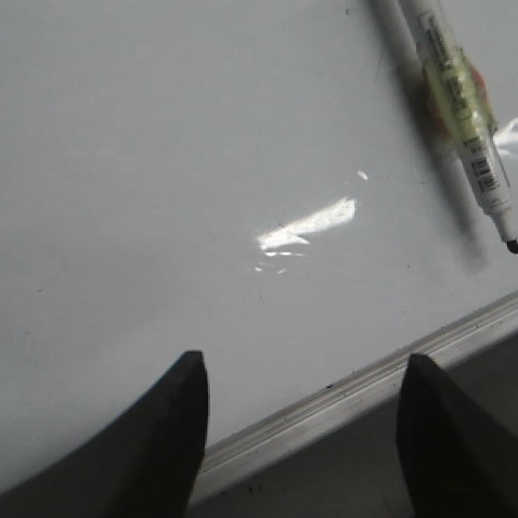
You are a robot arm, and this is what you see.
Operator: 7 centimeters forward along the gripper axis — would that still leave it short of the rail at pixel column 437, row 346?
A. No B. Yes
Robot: B
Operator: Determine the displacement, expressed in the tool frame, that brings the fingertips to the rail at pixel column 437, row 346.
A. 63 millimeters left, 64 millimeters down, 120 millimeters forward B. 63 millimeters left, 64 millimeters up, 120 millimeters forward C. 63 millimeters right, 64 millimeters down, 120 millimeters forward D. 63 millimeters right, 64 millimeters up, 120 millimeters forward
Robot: C
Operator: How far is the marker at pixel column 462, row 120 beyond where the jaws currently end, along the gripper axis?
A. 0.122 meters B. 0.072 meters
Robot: A
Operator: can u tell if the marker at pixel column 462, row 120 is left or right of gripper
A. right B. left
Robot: A
